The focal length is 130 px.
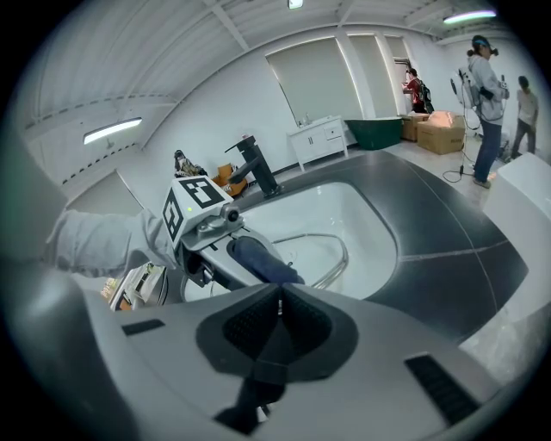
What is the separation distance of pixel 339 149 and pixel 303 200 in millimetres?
2459

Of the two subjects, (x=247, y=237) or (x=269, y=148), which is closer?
(x=247, y=237)

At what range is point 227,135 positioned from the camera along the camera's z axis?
245.9 cm

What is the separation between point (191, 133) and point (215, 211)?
361.7 centimetres

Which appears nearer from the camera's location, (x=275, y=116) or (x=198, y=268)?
(x=198, y=268)

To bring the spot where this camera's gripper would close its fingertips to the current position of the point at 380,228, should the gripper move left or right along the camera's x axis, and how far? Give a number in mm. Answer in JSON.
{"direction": "right", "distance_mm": 170}

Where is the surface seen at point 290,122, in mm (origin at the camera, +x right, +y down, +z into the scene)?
(199, -2001, 2294)

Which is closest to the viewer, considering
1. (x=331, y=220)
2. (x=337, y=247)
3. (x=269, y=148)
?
(x=337, y=247)

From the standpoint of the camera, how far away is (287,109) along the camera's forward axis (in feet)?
7.012

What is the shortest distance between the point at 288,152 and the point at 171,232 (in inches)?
116.91

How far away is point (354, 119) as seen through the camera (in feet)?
7.109

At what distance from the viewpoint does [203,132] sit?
2375 millimetres

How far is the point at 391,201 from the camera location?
190mm

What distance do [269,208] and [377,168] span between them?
326mm

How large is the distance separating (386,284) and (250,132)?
3121mm

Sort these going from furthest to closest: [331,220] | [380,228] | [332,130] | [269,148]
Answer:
[269,148] > [332,130] > [331,220] > [380,228]

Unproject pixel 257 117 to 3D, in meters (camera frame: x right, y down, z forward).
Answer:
(-0.472, -2.110, 2.240)

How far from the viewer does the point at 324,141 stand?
6.902 feet

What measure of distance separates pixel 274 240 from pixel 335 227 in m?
0.202

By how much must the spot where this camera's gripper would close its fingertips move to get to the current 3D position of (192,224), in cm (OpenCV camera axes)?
(-9.4, -4.8, 2.5)

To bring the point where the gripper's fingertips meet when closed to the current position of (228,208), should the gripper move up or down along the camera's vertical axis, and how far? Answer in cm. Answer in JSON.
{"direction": "up", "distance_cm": 7.0}

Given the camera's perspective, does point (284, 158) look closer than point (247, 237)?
No

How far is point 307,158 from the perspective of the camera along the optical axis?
2.326m

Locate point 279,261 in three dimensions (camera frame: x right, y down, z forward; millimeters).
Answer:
(-2, 50, 152)

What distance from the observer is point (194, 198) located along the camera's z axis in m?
0.138

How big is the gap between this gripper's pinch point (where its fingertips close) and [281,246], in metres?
0.309

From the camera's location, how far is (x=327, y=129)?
196.3 cm
